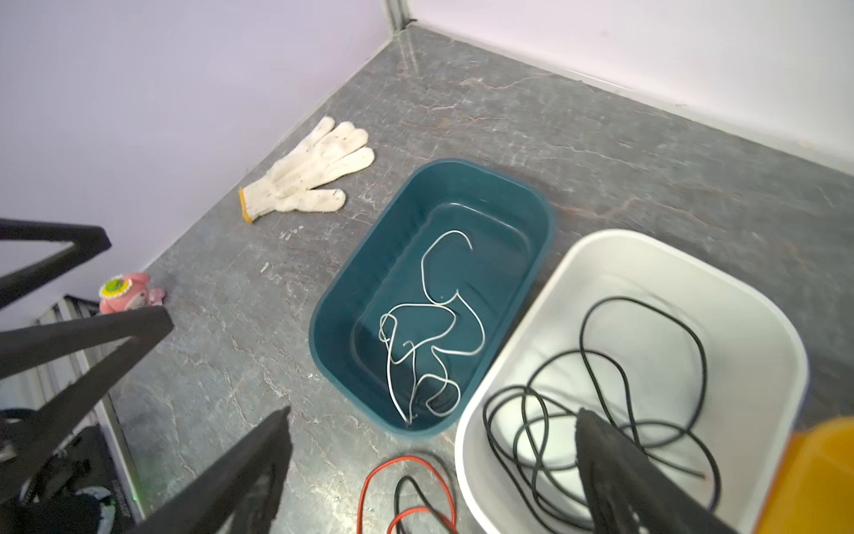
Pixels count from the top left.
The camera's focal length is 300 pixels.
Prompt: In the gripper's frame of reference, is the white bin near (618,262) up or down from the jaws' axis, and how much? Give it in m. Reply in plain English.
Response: The up/down move of the end effector in its own frame that lines it up with the white bin near (618,262) is 0.044m down.

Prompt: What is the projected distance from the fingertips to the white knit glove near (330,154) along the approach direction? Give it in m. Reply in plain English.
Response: The fingertips would draw even with the white knit glove near (330,154) after a forward move of 0.417m.

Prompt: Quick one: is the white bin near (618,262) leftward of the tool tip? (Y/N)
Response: N.

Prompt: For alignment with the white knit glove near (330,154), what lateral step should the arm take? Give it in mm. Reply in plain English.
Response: Lining my fingers up with the white knit glove near (330,154) takes a sideways move of 150mm to the left.

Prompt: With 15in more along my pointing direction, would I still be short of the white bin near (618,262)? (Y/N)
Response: N.

